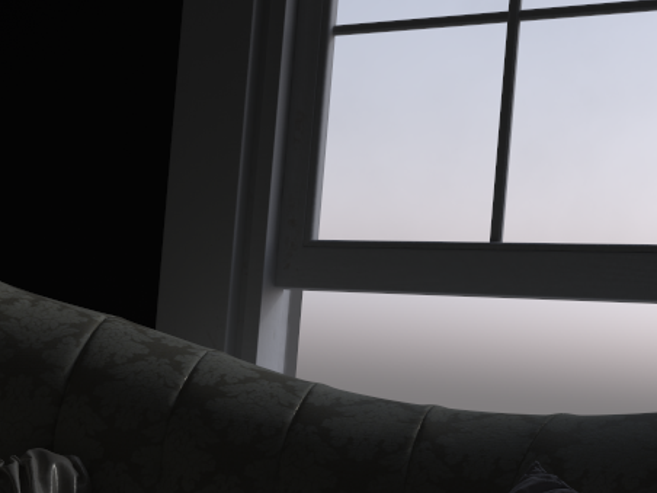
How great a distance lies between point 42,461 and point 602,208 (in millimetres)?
1161

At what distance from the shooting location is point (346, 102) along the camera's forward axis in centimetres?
278

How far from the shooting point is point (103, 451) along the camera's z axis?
2097mm

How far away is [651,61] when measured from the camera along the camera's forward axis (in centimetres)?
252

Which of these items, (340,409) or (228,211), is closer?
(340,409)

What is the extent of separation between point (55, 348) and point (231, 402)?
13.5 inches

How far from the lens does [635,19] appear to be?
254cm

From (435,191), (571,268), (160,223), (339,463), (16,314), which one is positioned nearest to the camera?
(339,463)

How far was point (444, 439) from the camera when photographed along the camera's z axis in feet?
6.52

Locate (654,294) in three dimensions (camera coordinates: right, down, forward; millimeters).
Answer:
(586, 90, 2425)

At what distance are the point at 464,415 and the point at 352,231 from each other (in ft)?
2.48

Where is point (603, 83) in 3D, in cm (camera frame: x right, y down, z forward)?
(51, -30, 255)

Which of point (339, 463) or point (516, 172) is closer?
point (339, 463)

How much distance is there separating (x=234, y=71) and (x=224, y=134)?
13 cm

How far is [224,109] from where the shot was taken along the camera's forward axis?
277cm

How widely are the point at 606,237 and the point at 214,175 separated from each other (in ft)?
2.67

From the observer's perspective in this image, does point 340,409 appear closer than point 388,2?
Yes

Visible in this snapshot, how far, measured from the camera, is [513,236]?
2.58 m

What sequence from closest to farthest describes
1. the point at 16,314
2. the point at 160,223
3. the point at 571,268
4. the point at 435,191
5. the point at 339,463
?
the point at 339,463, the point at 16,314, the point at 571,268, the point at 435,191, the point at 160,223

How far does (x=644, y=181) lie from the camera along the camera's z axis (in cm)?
249

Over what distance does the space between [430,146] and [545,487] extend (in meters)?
1.10

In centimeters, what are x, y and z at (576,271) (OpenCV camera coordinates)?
(46, 5, 249)

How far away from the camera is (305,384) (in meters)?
2.18
